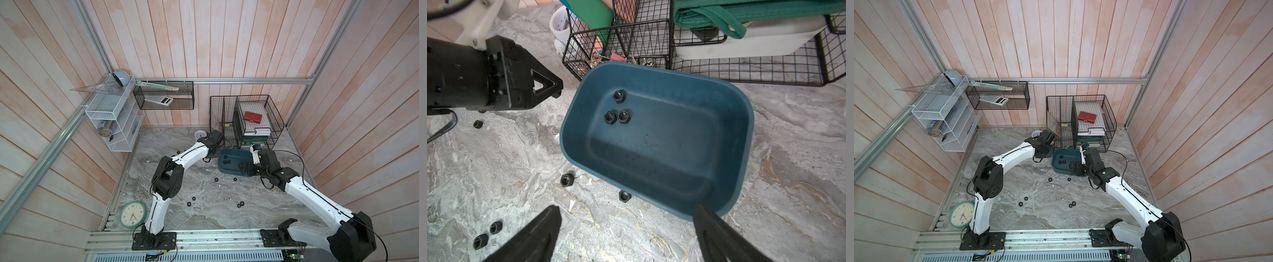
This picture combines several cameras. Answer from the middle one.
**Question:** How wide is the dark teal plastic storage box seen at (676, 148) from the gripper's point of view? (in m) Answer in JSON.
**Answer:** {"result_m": 0.172}

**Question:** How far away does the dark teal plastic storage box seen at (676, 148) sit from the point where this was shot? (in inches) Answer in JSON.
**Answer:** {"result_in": 9.6}

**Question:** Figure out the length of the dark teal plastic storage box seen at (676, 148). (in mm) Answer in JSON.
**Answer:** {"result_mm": 252}

